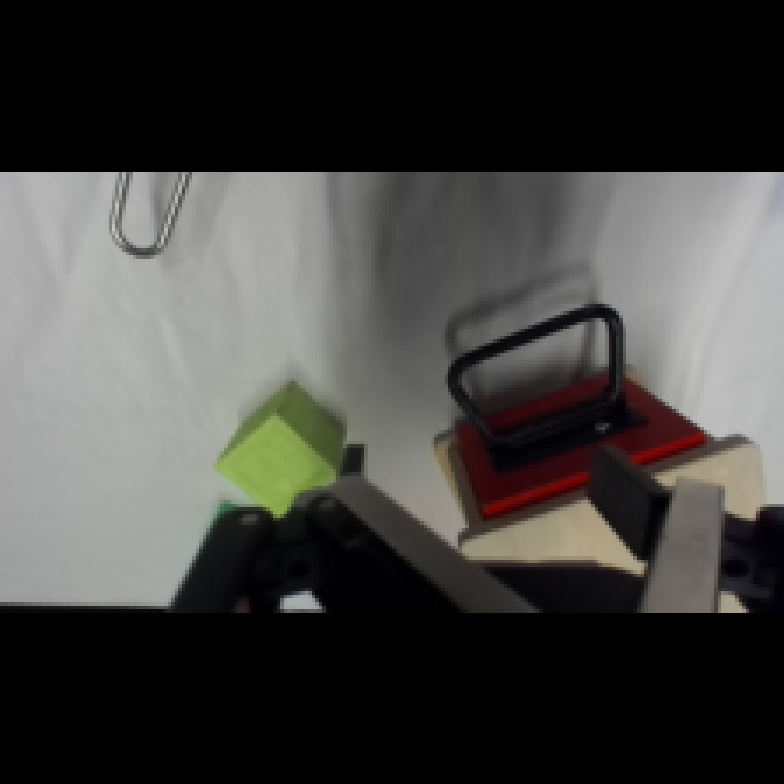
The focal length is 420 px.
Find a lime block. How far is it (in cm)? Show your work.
Position in the image: (278, 449)
Edge pixels: (249, 494), (323, 410)
Apparent size = sqrt((323 - 249)^2 + (494 - 410)^2) = 112 px
Real size: about 7.3 cm
Depth = focal length * real size / apparent size = 420 * 7.3 / 112 = 27.4 cm
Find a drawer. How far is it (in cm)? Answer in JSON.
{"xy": [579, 474], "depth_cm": 22.4}
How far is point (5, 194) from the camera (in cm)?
24.2
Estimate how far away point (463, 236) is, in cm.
26.2
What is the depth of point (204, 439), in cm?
31.2
